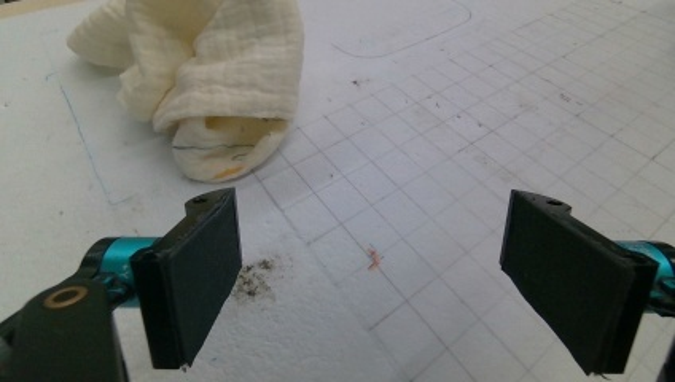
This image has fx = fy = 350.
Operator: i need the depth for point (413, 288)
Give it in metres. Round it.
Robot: approximately 0.15 metres
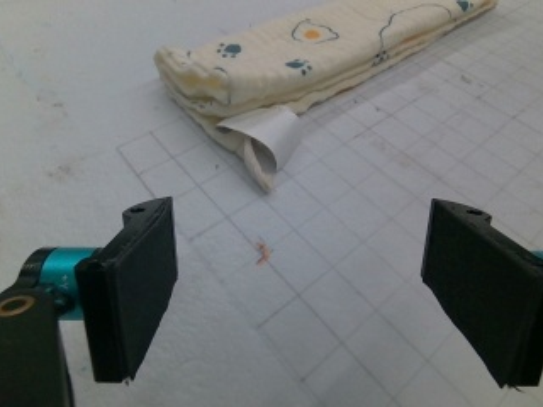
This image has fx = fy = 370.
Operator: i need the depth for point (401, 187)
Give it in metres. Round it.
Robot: approximately 0.18 metres
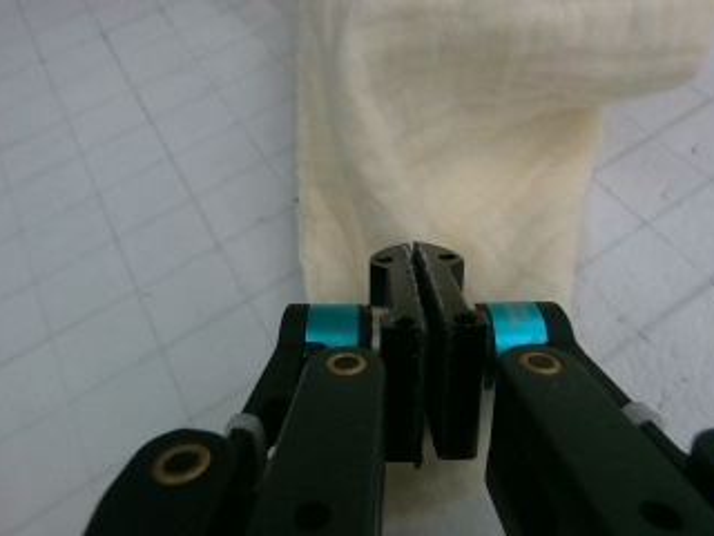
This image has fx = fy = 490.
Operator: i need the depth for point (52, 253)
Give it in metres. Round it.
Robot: approximately 0.13 metres
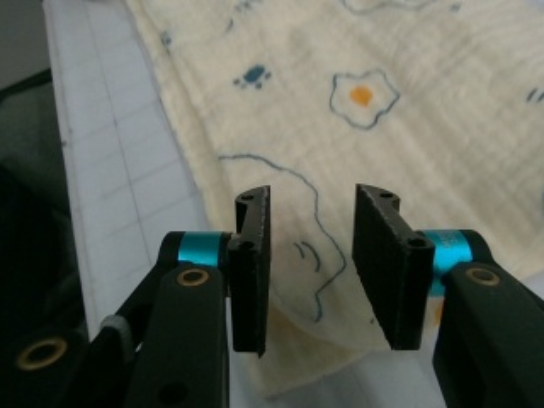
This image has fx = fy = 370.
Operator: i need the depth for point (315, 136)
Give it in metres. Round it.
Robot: approximately 0.14 metres
